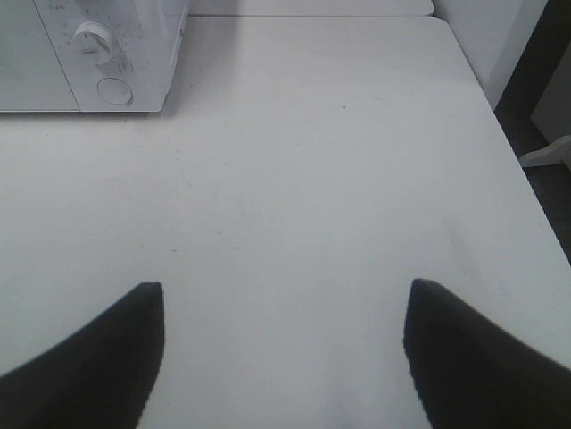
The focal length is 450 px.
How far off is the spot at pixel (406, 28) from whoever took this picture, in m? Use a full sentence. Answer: The distance between the lens and the spot at pixel (406, 28) is 0.68 meters.
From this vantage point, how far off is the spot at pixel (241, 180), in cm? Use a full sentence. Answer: Measured from the camera, the spot at pixel (241, 180) is 48 centimeters away.
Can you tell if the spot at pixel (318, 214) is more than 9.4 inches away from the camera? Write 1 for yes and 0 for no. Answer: 1
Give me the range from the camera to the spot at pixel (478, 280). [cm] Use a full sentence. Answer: The z-distance from the camera to the spot at pixel (478, 280) is 40 centimeters.
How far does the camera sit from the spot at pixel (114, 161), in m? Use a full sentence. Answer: From the lens, the spot at pixel (114, 161) is about 0.49 meters away.
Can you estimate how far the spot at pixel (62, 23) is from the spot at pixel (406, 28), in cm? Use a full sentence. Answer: The vector from the spot at pixel (406, 28) to the spot at pixel (62, 23) has a length of 48 centimeters.
